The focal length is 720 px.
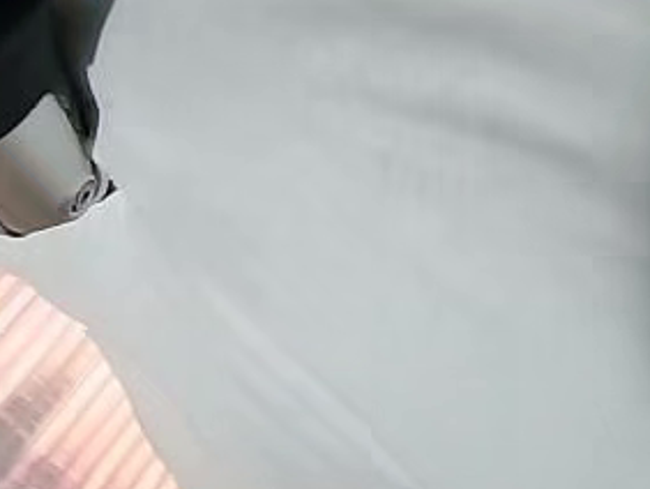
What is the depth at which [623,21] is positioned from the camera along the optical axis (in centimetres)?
4.8

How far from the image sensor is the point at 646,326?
0.089 meters

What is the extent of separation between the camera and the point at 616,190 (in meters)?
0.073

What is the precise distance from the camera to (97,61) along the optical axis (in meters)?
0.086

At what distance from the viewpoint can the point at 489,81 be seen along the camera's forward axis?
0.073m

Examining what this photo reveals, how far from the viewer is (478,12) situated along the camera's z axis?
63mm

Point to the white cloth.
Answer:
[478,287]

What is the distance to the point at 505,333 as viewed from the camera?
9.7 centimetres
